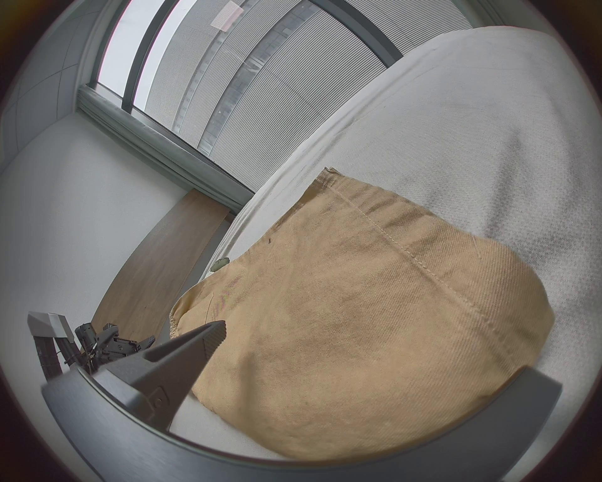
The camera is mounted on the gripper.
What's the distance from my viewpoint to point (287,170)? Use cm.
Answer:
about 47.9 centimeters
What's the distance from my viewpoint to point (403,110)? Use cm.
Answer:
about 13.1 centimeters
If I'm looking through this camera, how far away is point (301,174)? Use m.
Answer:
about 0.303 meters
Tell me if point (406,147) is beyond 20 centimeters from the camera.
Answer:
no
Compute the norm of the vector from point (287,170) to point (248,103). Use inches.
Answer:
about 34.0 inches
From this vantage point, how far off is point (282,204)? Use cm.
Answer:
about 29.3 centimeters
